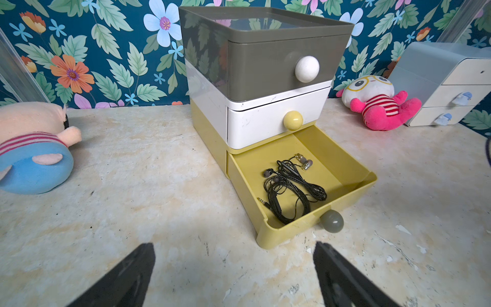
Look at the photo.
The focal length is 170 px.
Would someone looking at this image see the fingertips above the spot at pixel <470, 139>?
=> No.
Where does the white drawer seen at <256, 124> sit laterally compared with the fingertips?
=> Estimate: 0.028 metres to the right.
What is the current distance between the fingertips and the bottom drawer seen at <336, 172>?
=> 0.291 metres.
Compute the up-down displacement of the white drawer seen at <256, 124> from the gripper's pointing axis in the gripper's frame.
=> Should be 0.012 metres up.
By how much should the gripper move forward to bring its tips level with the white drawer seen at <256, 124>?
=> Approx. 0.178 metres.
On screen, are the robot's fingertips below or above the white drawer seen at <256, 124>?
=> In the camera image, the robot's fingertips are below the white drawer seen at <256, 124>.
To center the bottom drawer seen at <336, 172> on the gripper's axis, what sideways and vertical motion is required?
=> It's 0.185 metres to the right and 0.084 metres down.
